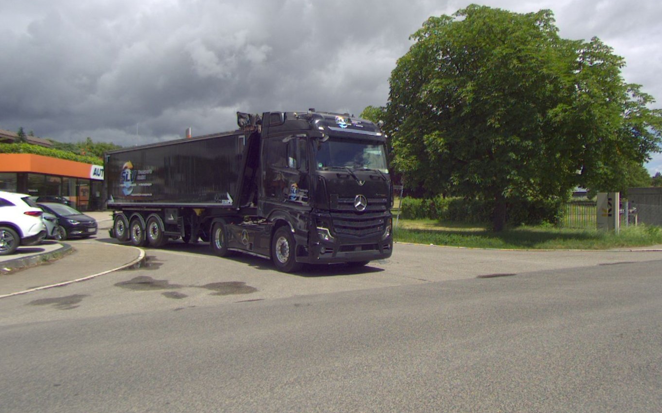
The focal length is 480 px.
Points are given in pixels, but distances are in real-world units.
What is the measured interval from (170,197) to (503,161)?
41.5 ft

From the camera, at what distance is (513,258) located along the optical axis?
13.8 m

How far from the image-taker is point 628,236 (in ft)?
67.1

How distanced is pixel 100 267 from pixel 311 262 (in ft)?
16.6

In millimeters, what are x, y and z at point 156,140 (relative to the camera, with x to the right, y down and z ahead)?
(-5953, -2166, 16074)

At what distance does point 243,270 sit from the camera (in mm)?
10929

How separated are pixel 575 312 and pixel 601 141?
16.4 metres

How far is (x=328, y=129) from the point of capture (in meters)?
10.7

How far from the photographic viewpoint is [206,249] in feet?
49.3

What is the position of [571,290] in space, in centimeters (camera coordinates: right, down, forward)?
(425, 143, 880)

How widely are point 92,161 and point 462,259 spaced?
38799 millimetres

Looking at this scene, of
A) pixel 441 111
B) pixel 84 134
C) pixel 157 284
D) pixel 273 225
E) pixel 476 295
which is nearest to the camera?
pixel 476 295

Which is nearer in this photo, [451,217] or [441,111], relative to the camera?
[441,111]

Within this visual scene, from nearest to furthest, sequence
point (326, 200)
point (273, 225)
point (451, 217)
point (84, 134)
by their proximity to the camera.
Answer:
point (326, 200) < point (273, 225) < point (451, 217) < point (84, 134)

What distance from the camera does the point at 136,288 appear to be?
8.53 m

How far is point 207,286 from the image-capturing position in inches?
345

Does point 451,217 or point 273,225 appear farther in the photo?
point 451,217

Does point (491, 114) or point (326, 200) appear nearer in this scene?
point (326, 200)

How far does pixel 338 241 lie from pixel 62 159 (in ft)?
112

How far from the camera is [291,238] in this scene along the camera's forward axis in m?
11.0

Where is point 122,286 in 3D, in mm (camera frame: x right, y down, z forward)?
(-3792, 1403, 8548)

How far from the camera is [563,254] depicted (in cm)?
1502

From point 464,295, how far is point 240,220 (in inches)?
283
